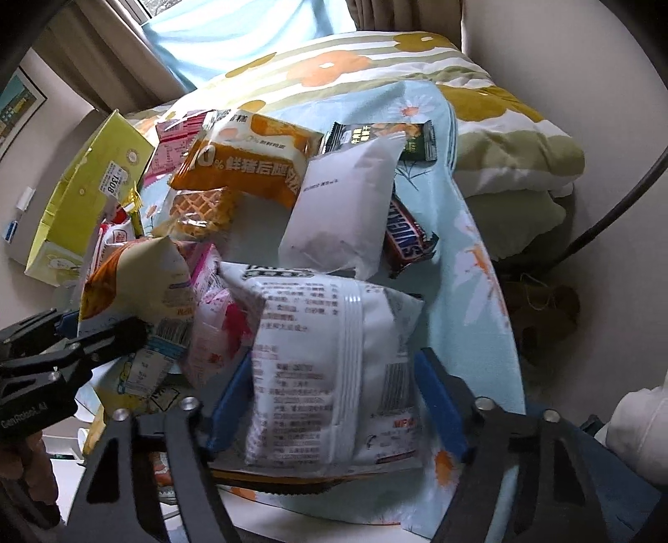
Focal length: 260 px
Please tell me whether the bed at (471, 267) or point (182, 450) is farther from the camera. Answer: The bed at (471, 267)
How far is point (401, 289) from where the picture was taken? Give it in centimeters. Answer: 16.8 cm
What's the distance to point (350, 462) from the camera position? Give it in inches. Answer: 3.4 in
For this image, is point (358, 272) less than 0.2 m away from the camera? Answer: Yep
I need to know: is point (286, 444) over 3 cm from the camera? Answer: Yep
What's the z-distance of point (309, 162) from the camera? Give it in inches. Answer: 7.7 in
